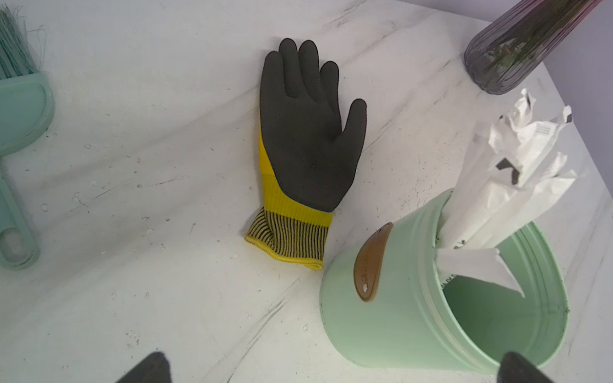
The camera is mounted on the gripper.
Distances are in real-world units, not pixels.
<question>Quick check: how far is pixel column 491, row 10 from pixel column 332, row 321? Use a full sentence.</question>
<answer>distance from pixel column 491, row 10 to pixel column 332, row 321 is roughly 64.4 cm</answer>
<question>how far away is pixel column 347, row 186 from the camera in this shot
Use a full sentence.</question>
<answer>In this image, the depth of pixel column 347, row 186 is roughly 33.1 cm.</answer>
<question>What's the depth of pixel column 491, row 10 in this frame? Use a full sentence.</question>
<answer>The range from the camera to pixel column 491, row 10 is 60.7 cm.</answer>
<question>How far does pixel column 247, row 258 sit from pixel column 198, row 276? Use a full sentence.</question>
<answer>The estimated distance from pixel column 247, row 258 to pixel column 198, row 276 is 4.0 cm.</answer>
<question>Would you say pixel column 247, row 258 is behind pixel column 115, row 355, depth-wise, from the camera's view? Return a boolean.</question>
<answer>true</answer>
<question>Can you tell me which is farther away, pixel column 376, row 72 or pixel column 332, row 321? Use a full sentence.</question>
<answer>Measured from the camera, the farther of pixel column 376, row 72 and pixel column 332, row 321 is pixel column 376, row 72.</answer>
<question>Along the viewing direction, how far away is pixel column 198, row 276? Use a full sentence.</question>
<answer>From where the picture was taken, pixel column 198, row 276 is about 27.5 cm away.</answer>
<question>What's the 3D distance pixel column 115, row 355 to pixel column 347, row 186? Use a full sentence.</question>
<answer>The straight-line distance between pixel column 115, row 355 and pixel column 347, row 186 is 22.2 cm.</answer>
